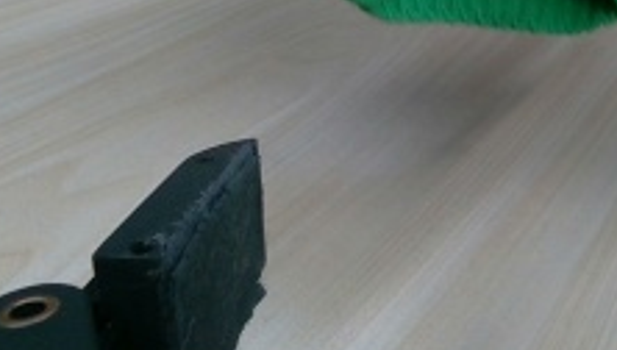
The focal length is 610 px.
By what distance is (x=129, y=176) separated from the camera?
0.21 metres

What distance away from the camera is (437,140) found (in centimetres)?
23.2

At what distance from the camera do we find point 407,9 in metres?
0.16

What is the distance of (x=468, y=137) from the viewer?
0.23 metres

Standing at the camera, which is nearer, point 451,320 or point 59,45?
point 451,320

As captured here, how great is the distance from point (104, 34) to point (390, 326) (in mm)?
172

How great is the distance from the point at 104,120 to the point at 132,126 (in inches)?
0.40

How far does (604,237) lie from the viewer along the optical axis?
0.665ft

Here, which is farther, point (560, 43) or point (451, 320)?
point (560, 43)

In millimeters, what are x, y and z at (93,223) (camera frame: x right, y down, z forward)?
(-64, 15, 199)

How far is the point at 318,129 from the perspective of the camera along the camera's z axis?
0.767 ft

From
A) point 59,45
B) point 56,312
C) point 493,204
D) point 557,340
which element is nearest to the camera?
point 56,312

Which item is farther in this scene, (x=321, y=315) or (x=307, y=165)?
(x=307, y=165)

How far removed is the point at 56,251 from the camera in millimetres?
192

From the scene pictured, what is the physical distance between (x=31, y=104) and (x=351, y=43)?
0.420 feet

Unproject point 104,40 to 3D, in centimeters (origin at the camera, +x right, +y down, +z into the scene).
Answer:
(-8.2, -5.6, 26.2)

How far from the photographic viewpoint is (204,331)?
3.21 inches

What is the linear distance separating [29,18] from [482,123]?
193mm

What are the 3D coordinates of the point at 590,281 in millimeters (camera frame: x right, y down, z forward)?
(93, 36, 190)

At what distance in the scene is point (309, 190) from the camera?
0.21 meters

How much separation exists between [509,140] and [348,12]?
0.10 meters

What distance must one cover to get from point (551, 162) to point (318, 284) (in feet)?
0.35

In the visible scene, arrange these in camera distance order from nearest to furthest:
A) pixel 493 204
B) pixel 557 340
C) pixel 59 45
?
pixel 557 340 < pixel 493 204 < pixel 59 45
